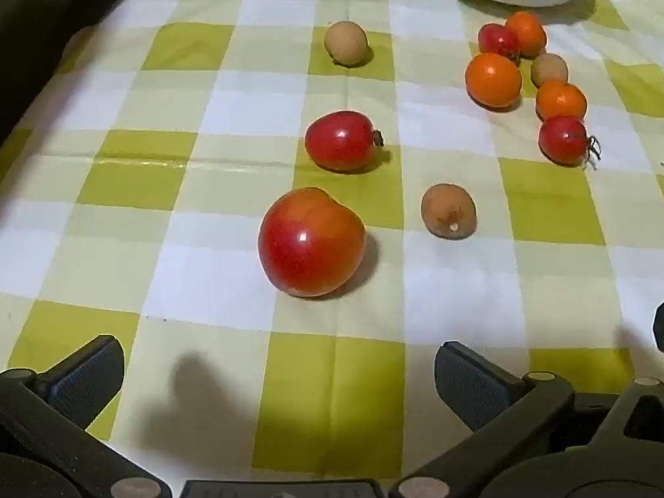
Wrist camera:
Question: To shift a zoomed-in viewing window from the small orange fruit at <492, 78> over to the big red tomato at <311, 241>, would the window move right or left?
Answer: left

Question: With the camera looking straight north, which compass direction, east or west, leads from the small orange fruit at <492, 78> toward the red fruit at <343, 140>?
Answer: west

